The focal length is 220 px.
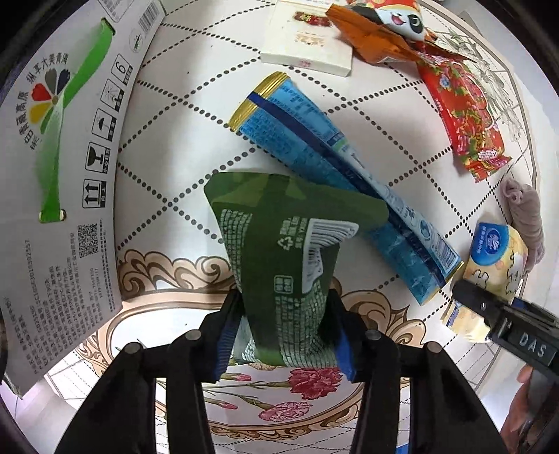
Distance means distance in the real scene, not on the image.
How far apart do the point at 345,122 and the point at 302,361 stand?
11.9 cm

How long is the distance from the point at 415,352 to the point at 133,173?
15.3cm

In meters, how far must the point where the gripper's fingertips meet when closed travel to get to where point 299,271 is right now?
0.061

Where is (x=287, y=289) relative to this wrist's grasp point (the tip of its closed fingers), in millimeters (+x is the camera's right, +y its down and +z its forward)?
(2, -15, -53)

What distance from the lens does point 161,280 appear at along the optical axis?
10.2 cm

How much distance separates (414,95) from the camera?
0.281ft

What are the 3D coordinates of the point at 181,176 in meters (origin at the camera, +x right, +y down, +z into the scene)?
(-0.048, -0.029, 0.092)

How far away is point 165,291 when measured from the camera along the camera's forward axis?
104 mm

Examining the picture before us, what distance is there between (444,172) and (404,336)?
10.9cm

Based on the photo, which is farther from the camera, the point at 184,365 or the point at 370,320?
the point at 370,320

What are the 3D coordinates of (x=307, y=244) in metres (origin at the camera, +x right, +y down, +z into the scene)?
(0.009, 0.002, 0.073)

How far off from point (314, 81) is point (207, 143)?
0.198 ft

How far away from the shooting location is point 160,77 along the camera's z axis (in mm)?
78

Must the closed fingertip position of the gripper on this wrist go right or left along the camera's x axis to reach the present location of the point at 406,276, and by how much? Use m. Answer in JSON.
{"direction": "right", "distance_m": 0.069}

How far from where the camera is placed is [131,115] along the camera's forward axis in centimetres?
8.1

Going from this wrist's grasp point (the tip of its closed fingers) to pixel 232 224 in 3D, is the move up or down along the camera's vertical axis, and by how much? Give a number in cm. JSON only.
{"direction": "up", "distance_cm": 4.0}

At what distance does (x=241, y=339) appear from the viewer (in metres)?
0.100

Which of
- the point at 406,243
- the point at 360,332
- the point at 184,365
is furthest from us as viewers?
the point at 406,243

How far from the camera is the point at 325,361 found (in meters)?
0.092

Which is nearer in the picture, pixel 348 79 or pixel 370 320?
pixel 348 79

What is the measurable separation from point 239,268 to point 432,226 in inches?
4.06

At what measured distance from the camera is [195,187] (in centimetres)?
9.4

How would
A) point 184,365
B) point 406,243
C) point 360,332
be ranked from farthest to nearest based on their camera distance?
point 406,243 → point 360,332 → point 184,365

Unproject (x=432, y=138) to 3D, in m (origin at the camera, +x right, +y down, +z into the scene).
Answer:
(0.085, -0.056, 0.090)

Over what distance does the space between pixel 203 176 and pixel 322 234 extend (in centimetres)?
6.1

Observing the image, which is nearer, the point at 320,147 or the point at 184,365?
the point at 184,365

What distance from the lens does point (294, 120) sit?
0.280 feet
